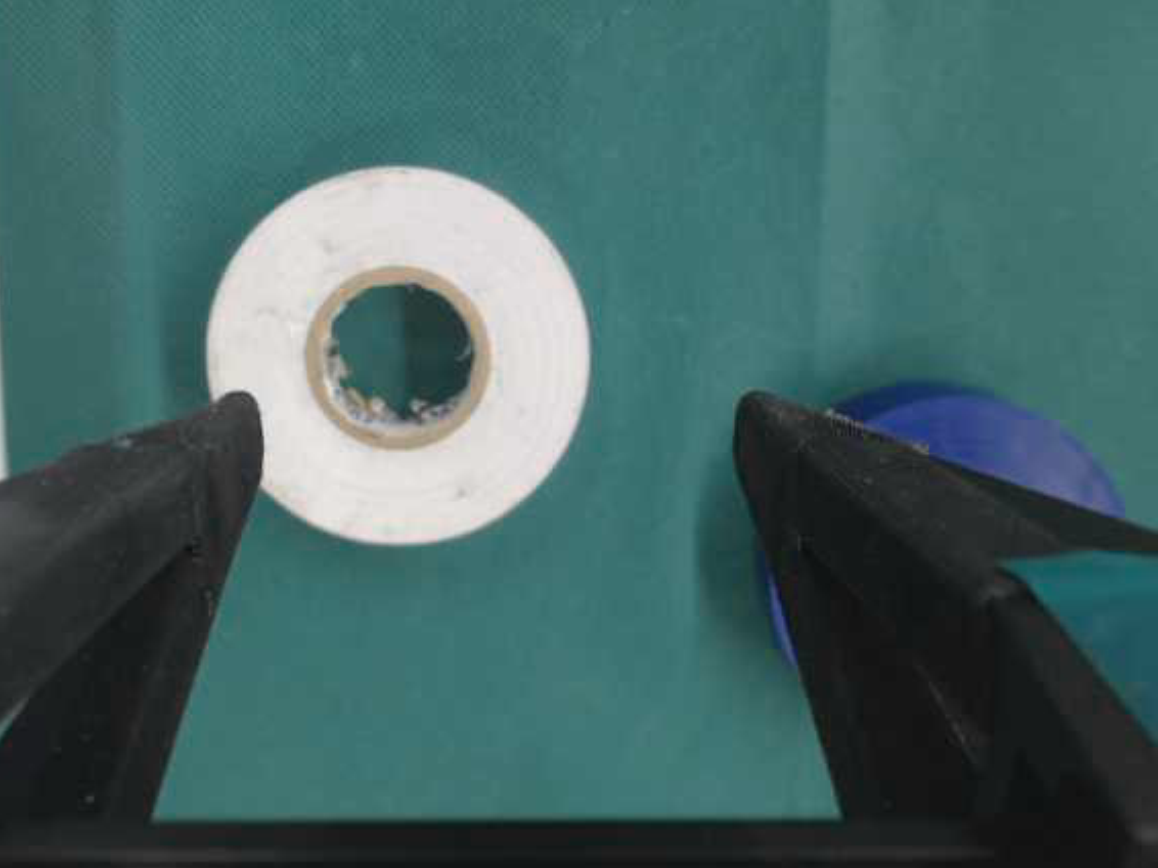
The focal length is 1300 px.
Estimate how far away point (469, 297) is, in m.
0.26
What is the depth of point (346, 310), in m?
0.28
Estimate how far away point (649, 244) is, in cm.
27.6
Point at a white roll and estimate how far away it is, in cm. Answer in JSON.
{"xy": [373, 478], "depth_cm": 26.4}
